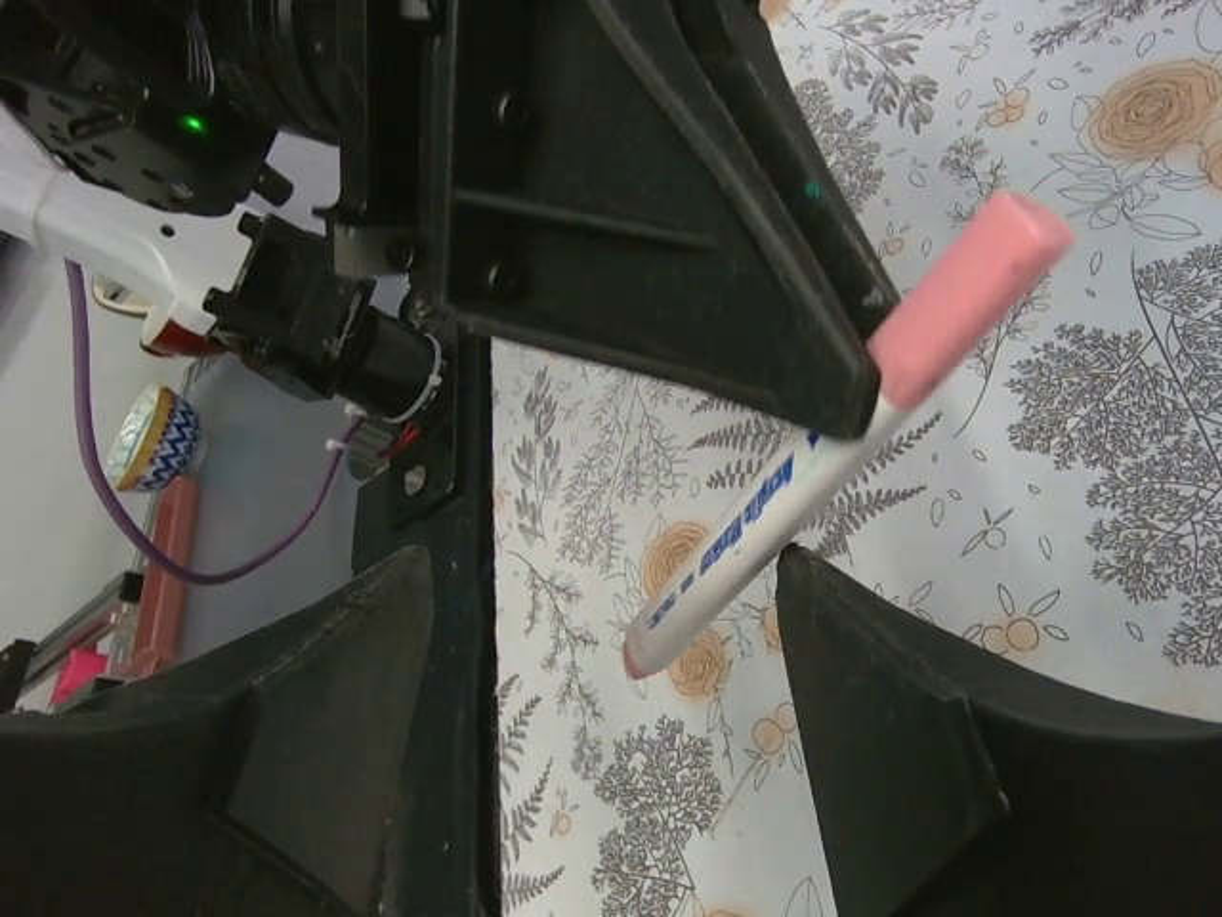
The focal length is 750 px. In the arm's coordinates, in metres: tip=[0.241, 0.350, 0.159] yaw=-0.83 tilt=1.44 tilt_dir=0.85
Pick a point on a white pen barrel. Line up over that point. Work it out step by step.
White pen barrel: at (808, 469)
Where the gripper would land: (883, 699)
Gap right in the picture ≈ 0.047 m (measured parallel to the ground, though from here the point appears left of the landing spot)
Gap up in the picture ≈ 0.003 m
Picture right, in the arm's axes = (cos(yaw), sin(yaw)) = (cos(-0.83), sin(-0.83)) = (0.675, -0.738)
Picture up, in the arm's axes = (-sin(yaw), cos(yaw)) = (0.738, 0.675)
Move = gap right × picture right + gap up × picture up = 0.047 × (0.675, -0.738) + 0.003 × (0.738, 0.675) = (0.034, -0.033) m
New position = tip + move = (0.241, 0.350) + (0.034, -0.033) = (0.275, 0.317) m
Distance to move = √(0.034² + (-0.033)²) = 0.047 m
Lined up before moving (within 0.02 m)? 0.047 ≥ 0.02, so no
